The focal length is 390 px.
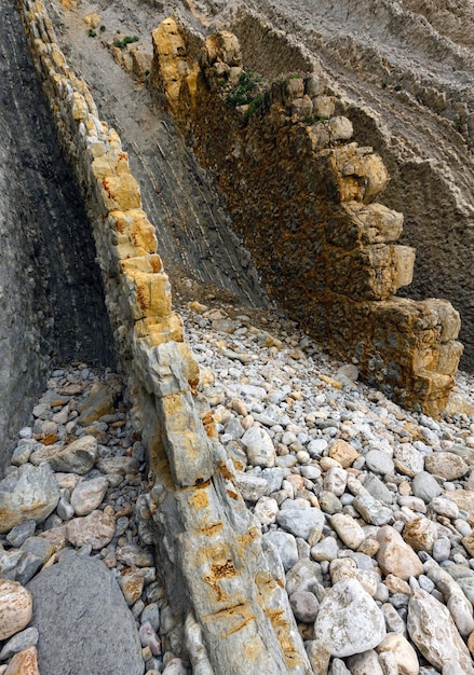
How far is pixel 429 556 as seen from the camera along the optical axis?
211 centimetres

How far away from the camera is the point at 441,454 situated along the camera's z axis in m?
2.93

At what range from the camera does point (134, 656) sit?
160 cm

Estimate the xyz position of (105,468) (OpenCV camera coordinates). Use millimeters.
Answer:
(-829, 825, 2439)

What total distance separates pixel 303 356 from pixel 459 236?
9.30 ft

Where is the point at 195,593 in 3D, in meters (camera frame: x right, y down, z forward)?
(-0.17, 1.08, 1.63)

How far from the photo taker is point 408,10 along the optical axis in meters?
10.5

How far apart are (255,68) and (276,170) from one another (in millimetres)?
6459

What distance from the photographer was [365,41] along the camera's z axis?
9617mm

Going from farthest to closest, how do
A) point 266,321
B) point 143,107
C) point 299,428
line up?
point 143,107, point 266,321, point 299,428

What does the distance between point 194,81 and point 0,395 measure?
23.5ft

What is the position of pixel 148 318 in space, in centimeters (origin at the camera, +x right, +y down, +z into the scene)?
(-54, -11, 234)

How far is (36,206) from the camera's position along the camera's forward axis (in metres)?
4.64

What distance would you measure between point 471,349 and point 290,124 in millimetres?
4082

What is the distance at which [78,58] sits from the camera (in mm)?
9664

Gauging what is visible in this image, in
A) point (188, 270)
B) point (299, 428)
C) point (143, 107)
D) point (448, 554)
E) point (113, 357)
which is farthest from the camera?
point (143, 107)

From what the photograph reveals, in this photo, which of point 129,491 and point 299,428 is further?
point 299,428

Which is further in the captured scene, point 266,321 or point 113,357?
point 266,321

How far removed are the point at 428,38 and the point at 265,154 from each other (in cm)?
764

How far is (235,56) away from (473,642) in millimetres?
8226

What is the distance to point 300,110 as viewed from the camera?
481 cm

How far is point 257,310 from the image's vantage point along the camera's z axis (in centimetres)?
567

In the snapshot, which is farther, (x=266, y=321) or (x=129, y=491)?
(x=266, y=321)
